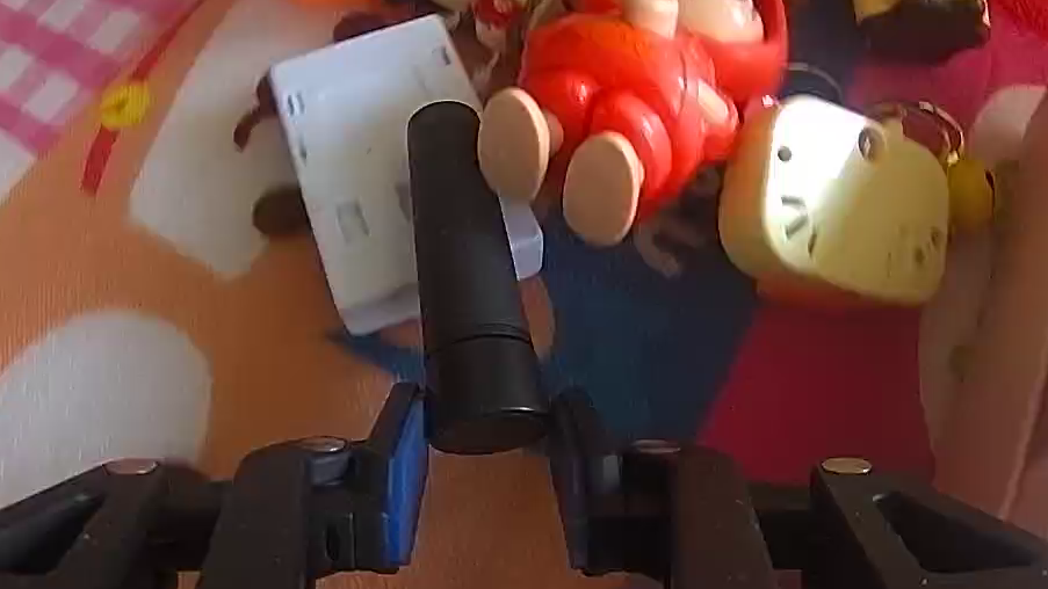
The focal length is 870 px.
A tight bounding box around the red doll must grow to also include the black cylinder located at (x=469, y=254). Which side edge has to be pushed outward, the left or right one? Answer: left
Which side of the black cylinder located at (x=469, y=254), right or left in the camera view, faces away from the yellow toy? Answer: left
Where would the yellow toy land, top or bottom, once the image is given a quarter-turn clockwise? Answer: bottom
